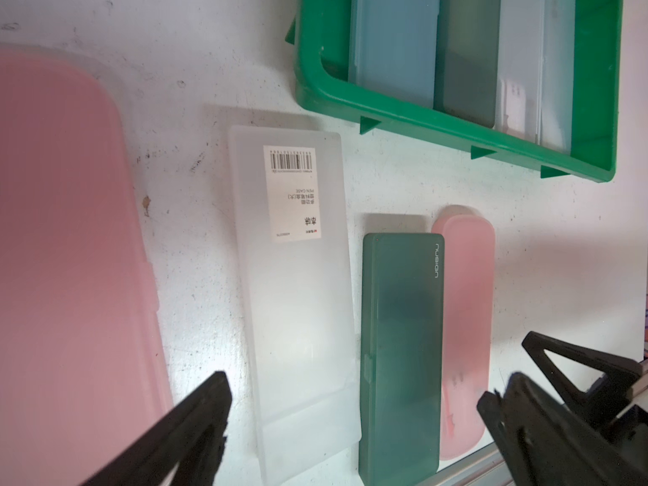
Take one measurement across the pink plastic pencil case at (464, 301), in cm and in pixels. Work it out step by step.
Actual span ≈ 22.1 cm
Opposite edges: (462, 214), (470, 449)
Span in the image = √((470 − 462)² + (449 − 214)²) = 235 px
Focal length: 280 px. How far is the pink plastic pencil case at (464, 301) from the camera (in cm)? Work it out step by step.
Distance from the camera = focal length × actual span ÷ span in the image = 280 × 22.1 ÷ 235 = 26.3 cm
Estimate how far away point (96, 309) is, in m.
0.144
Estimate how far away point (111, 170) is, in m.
0.146
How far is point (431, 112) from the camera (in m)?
0.184
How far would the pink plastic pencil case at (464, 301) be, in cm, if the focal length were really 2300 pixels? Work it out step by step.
Distance from the camera = focal length × actual span ÷ span in the image = 2300 × 22.1 ÷ 235 = 216.3 cm
